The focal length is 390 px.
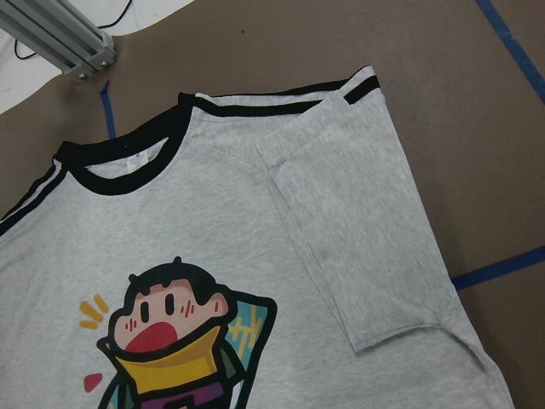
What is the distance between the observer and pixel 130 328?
0.381 meters

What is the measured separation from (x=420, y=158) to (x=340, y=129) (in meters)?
0.073

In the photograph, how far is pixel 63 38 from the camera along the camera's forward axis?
43.3cm

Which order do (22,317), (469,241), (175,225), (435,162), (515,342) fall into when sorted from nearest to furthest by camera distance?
(515,342) → (469,241) → (435,162) → (175,225) → (22,317)

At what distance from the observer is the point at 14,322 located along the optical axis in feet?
1.412

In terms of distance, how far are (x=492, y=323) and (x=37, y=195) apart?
19.13 inches

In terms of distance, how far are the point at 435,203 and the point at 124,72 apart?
15.11 inches

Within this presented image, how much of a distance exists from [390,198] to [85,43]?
0.382 meters

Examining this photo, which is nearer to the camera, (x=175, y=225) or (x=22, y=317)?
(x=175, y=225)

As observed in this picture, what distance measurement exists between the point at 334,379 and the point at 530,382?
13.6 centimetres

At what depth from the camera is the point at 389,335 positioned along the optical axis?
300 mm

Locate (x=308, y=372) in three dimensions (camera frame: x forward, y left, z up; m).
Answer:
(0.317, -0.028, -0.137)

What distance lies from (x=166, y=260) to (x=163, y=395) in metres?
0.122

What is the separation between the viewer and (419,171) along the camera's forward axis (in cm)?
33.3

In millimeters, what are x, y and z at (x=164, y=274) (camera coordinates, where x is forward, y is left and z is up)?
(385, 106, -70)

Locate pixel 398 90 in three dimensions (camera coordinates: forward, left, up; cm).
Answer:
(35.8, -11.4, 10.2)

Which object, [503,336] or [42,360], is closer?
[503,336]

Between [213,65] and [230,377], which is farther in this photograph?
[213,65]

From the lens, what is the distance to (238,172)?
38.9 cm

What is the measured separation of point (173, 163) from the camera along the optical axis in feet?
1.367

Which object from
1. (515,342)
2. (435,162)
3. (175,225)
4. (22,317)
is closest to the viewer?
(515,342)

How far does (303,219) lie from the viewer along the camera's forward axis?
0.350m

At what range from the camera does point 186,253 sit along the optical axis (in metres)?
0.384
